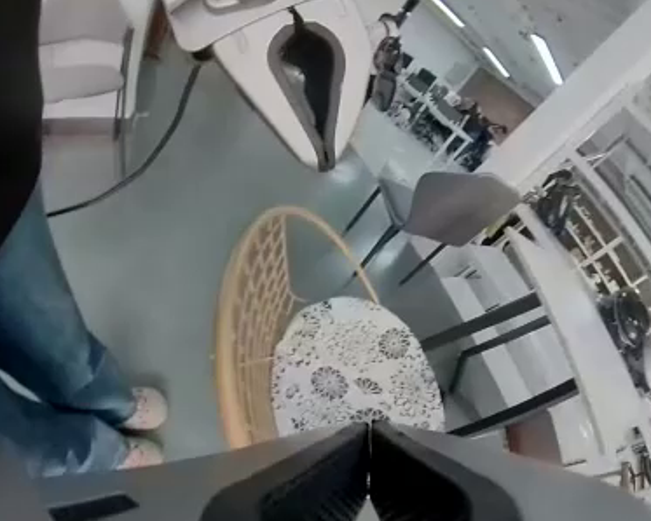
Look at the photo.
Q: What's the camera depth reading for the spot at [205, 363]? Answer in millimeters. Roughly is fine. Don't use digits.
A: eight hundred twenty-six millimetres
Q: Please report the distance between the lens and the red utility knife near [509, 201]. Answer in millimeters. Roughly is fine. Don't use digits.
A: no red utility knife in view
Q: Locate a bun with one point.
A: not in this picture
